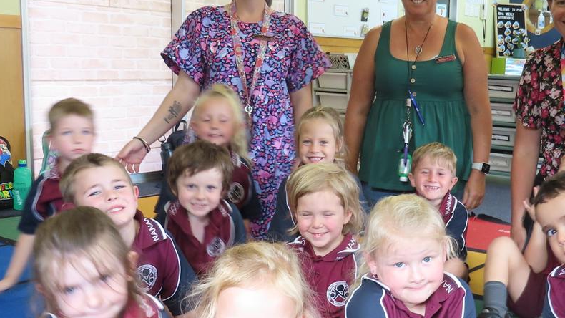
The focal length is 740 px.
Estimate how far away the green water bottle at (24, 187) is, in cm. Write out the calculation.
Opposite edges: (24, 159), (19, 210)
Real size ≈ 33.1 cm
Size in pixels = √((24 − 19)² + (210 − 159)²) = 51 px
Distance from the camera = focal length × real size / size in pixels = 740 × 33.1 / 51 = 480.3 cm
